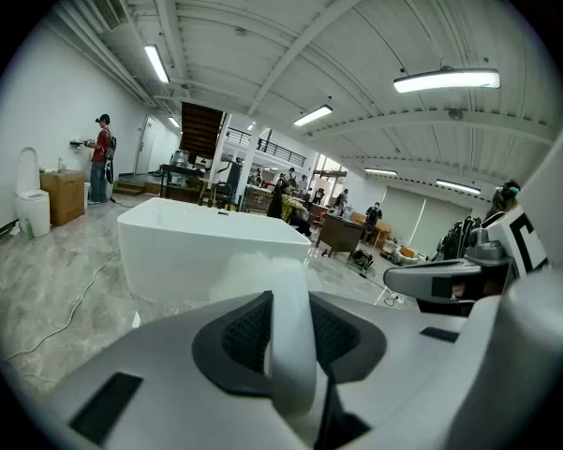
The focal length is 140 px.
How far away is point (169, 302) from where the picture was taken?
79.6cm

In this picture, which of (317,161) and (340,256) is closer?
(340,256)

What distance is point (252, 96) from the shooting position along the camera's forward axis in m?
2.501

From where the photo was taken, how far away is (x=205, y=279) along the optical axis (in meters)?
0.902

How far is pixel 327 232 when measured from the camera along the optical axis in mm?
2667

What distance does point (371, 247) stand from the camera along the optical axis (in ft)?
14.892

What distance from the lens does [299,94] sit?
2.175 m

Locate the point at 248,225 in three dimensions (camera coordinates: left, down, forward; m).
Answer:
(0.360, 0.000, 1.531)

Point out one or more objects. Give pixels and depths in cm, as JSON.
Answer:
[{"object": "tub", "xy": [208, 252], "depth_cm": 84.3}]

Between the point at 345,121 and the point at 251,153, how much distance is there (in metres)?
2.566

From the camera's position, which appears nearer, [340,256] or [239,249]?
[239,249]

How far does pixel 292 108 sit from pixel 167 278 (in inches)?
149.57

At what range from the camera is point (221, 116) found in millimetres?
3479

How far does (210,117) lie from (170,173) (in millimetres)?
2062

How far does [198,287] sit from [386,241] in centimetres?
593.3

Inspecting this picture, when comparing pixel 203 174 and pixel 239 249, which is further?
pixel 203 174

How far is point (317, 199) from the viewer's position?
5.402m

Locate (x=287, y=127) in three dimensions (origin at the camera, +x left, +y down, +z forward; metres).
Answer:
(-0.161, -2.932, 3.751)
